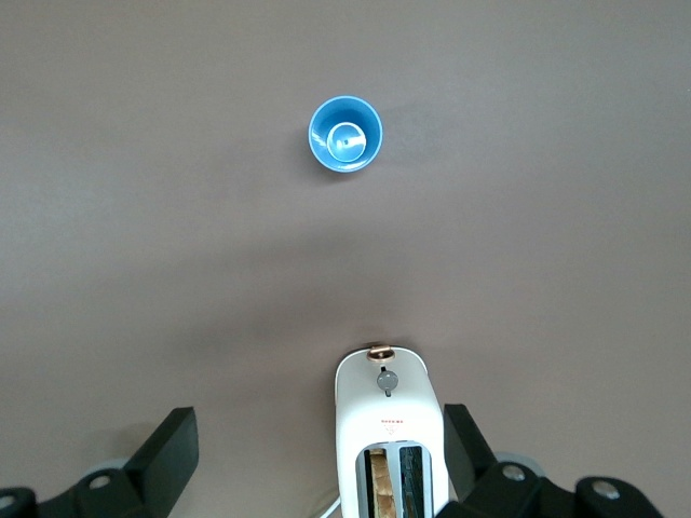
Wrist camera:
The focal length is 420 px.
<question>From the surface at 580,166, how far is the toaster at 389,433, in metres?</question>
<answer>0.437m</answer>
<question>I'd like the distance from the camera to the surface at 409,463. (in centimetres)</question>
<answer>52.3cm</answer>
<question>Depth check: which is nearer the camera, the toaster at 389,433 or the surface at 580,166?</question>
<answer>the toaster at 389,433</answer>
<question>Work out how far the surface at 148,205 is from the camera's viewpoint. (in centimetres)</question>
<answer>59.0cm</answer>
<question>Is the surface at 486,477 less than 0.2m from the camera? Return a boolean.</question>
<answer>true</answer>
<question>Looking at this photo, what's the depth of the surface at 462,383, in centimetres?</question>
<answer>63.7cm</answer>
